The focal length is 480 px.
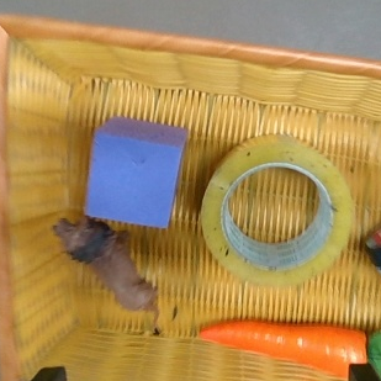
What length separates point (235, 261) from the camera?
35.9cm

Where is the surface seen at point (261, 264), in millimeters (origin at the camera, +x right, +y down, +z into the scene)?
(54, 57, 361)

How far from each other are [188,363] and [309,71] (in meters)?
0.256

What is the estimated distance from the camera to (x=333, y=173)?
0.333 metres

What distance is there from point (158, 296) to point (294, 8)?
0.864ft

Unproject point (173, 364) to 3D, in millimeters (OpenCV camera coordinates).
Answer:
(-14, 146, 400)

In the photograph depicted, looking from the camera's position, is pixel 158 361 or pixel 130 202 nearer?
pixel 130 202

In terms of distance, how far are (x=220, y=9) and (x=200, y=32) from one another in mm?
23

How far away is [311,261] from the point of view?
35.0 cm

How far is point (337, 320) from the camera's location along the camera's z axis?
40.3 cm

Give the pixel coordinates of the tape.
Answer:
[275, 210]

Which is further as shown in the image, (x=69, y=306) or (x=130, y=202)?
(x=69, y=306)

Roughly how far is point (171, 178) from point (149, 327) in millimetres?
162

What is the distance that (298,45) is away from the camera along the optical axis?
1.204ft

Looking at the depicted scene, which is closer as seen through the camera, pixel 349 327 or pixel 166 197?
pixel 166 197

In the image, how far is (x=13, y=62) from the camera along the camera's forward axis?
0.330m

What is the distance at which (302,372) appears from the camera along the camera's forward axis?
1.298ft

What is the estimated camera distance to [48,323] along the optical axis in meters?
0.402
